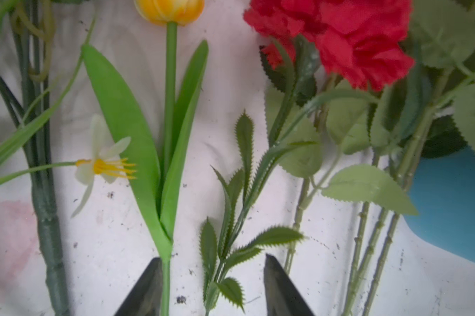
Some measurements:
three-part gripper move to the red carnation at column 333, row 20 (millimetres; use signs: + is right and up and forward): [+44, +85, +33]
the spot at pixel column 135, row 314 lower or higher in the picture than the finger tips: lower
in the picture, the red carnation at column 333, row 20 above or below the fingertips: above
